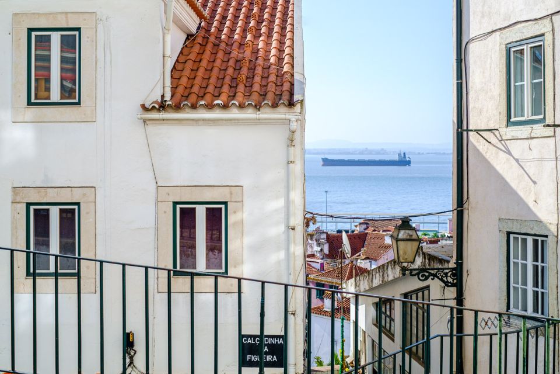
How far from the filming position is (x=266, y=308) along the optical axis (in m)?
8.49

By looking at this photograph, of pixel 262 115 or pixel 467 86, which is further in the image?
pixel 467 86

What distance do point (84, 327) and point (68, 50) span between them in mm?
3685

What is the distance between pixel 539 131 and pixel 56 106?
630 cm

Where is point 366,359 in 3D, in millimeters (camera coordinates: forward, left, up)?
(17953, -2378, -4715)

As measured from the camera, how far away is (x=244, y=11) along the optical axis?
10.8 m

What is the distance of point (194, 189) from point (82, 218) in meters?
1.54

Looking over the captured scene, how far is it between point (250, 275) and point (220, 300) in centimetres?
51

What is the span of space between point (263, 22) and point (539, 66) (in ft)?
14.0

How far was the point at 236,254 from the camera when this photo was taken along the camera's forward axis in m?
8.47

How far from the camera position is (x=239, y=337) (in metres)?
4.91

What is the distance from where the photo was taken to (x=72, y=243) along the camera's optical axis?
8664mm

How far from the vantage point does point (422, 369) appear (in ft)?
42.7

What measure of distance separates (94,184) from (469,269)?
18.4 ft

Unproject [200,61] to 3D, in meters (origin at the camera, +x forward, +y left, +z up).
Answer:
(9.52, 1.16, 1.83)

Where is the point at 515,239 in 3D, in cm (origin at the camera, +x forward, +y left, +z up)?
(895, -322, -72)

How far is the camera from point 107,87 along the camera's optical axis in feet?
28.4

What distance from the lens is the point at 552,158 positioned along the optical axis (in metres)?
8.28

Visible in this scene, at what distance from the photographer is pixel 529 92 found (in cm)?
862
